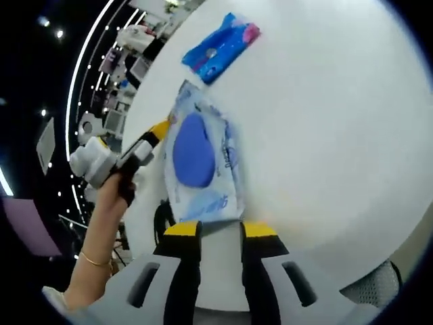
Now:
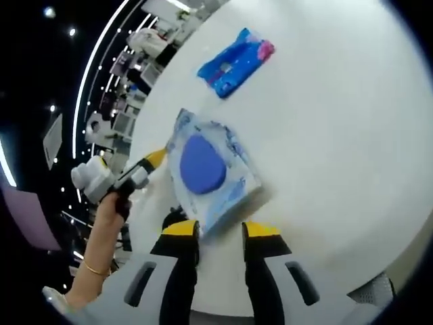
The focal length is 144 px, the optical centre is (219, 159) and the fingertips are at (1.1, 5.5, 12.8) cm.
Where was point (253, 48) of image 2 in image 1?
[238, 32]
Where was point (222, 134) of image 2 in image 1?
[215, 119]
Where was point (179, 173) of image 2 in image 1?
[171, 160]
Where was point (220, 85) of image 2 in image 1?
[205, 71]
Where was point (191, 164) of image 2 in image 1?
[184, 150]
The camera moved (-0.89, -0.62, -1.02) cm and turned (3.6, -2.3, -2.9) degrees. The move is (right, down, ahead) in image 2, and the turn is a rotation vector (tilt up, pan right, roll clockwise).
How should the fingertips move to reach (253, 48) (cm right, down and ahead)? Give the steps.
Match in image 1: (238, 32)
Lens distortion: too large to triangulate
Depth by eye ≈ 18.1 cm
Right of the camera ≈ 5.7 cm
Down from the camera ≈ -18.6 cm
Offset = (right, down, depth) − fingertips = (5.7, -18.6, 18.1) − (1.1, 5.5, 12.8) = (4.6, -24.1, 5.3) cm
Would closing now pinch that exact spot? no
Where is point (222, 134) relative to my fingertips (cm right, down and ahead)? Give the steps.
Match in image 1: (215, 119)
Lens distortion: small
With the camera's turn undone = (215, 119) rotated by (-3.6, 2.3, 2.9) degrees = (223, 129)
Parallax in y = 129 − 134 = -5 px, too small to triangulate
Depth by eye ≈ 18.2 cm
Right of the camera = (x − centre x) × depth ÷ focal length = (222 − 219) × 18.2 ÷ 144 = 0.4 cm
Down from the camera = (y − centre y) × depth ÷ focal length = (134 − 159) × 18.2 ÷ 144 = -3.2 cm
Offset = (right, down, depth) − fingertips = (0.4, -3.2, 18.2) − (1.1, 5.5, 12.8) = (-0.7, -8.7, 5.4) cm
Would closing now pinch that exact spot? no
